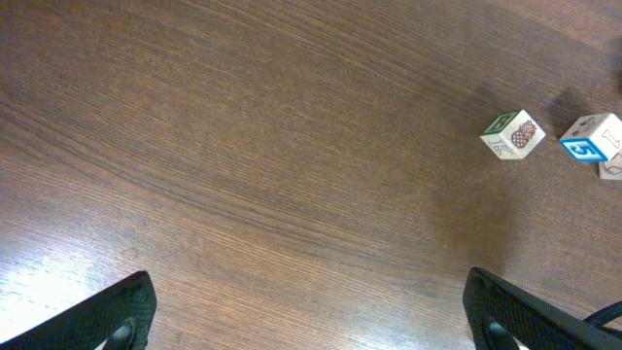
Where would the pale cube at (590, 140) land, top or bottom, once the image is given a quarter-turn counterclockwise?
Top
Would it be wrong to say the gripper is to the left of the pineapple-printed cube at (512, 136) in the wrist camera image?
No
